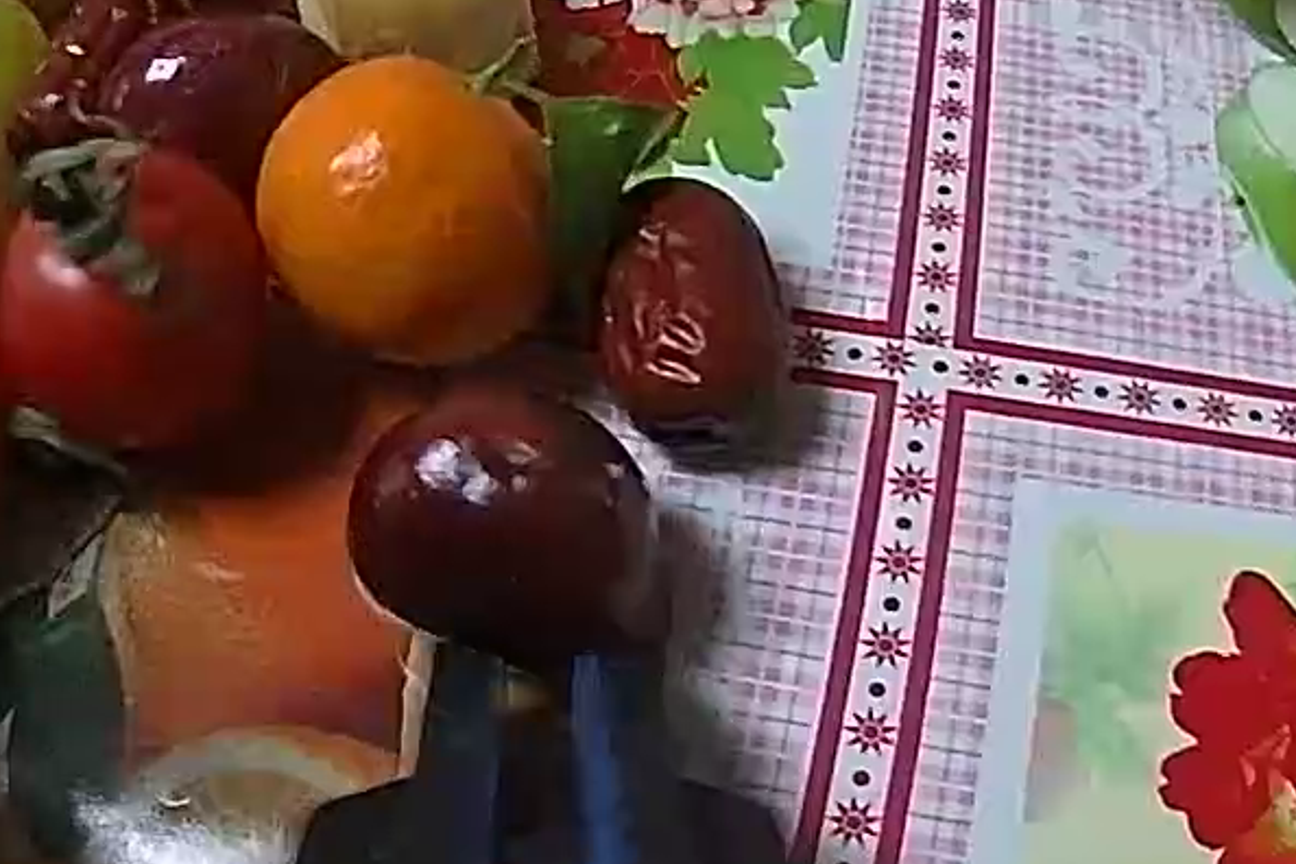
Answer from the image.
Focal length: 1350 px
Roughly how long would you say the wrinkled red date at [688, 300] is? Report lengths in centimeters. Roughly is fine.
3 cm.
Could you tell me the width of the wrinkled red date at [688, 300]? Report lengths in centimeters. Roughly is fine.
2 cm.
